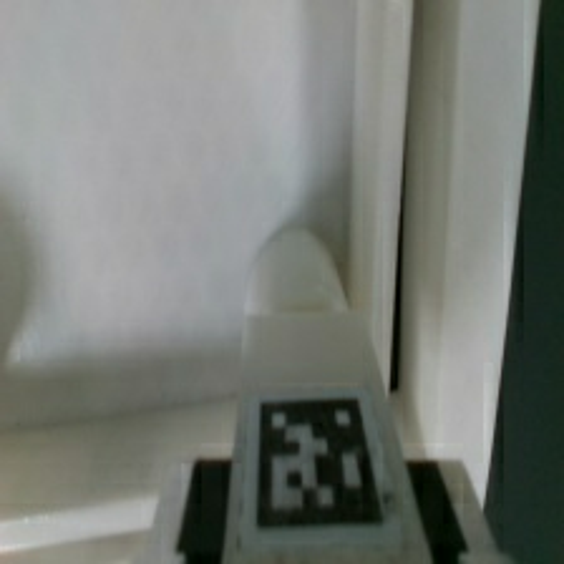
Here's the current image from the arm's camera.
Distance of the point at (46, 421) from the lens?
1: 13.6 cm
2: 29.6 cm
1
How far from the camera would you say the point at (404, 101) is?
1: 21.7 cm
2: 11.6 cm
2
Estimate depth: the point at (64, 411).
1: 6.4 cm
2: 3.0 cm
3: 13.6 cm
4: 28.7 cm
3
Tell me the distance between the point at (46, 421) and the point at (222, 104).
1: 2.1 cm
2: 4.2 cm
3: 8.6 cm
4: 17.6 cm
3
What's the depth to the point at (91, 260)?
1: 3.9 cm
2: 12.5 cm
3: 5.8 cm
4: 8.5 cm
2
